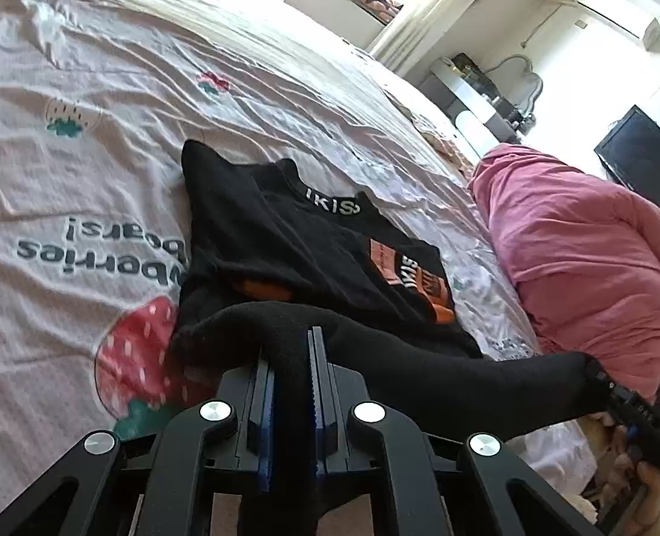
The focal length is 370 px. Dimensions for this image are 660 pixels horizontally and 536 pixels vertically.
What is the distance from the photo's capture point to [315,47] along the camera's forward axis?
107.8 centimetres

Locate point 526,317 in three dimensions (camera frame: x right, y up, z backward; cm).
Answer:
(41.9, -10.7, -71.0)

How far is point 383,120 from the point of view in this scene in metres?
0.965

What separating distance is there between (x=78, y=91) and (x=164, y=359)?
315mm

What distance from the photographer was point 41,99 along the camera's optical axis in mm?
257

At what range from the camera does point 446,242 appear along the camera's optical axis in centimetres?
67.8

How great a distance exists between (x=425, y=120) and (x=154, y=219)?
4.339 feet

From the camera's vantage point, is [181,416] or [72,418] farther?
[72,418]

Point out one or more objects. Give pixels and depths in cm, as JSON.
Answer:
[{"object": "black shirt", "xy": [291, 253], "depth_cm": 32.8}, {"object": "heaped pink quilt", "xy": [593, 253], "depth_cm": 66.3}]

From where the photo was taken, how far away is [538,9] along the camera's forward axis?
244.4 centimetres

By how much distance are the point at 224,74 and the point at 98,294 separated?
1.546ft

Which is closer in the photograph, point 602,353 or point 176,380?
point 176,380

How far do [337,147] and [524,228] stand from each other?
0.473 m

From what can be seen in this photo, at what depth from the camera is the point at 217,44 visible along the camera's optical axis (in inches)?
22.57

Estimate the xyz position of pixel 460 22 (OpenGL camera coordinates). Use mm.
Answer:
(1187, 2077, -2565)

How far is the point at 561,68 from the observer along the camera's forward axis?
2311mm

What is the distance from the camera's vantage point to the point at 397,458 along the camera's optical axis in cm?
6.7
